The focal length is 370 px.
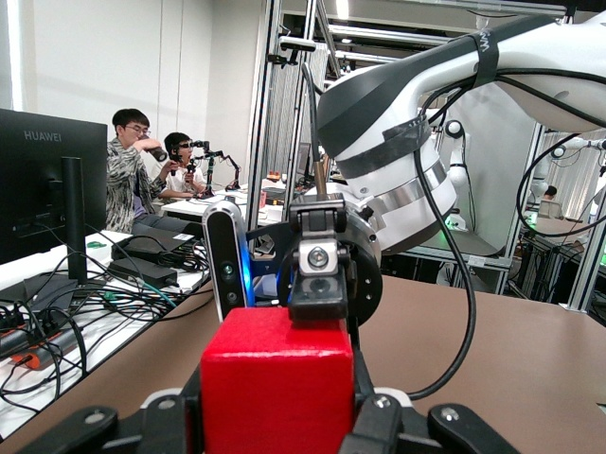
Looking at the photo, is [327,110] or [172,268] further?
[172,268]

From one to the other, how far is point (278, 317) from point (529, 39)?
42.2 centimetres

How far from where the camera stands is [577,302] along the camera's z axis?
4.365ft

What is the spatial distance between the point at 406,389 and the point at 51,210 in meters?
0.92

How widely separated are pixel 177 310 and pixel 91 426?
86.3cm

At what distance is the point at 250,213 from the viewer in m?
1.41

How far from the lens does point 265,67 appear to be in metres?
1.32

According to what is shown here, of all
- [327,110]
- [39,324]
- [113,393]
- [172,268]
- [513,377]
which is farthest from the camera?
[172,268]

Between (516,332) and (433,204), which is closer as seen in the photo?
(433,204)

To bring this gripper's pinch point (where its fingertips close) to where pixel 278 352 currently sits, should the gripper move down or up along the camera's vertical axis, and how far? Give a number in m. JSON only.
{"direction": "up", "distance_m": 0.023}

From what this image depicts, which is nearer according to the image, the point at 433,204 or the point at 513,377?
the point at 433,204

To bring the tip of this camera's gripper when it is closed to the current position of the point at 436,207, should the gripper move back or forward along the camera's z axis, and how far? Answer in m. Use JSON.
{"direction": "forward", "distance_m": 0.184}

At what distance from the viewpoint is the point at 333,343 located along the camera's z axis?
123 millimetres

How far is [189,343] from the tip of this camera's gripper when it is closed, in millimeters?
681

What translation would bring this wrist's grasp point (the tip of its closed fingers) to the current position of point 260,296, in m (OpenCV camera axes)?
(-0.025, -0.011, 0.123)

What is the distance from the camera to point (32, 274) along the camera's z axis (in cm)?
98.9

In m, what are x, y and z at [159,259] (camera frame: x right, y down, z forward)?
(-0.456, 0.089, 1.138)

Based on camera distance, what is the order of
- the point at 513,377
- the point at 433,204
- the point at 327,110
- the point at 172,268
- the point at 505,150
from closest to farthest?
1. the point at 433,204
2. the point at 327,110
3. the point at 513,377
4. the point at 172,268
5. the point at 505,150

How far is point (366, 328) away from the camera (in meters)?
0.95

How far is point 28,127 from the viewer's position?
2.631 feet

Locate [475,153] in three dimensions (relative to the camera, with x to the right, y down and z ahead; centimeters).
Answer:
(123.4, -56.4, 265.3)

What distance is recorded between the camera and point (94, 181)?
105.1 centimetres

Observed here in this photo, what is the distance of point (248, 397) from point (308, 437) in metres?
0.02

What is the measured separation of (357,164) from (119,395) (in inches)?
21.27

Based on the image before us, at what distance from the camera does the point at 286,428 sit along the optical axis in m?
0.12

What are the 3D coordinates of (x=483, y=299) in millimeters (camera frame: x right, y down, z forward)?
(629, 242, 1295)

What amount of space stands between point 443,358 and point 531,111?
0.61m
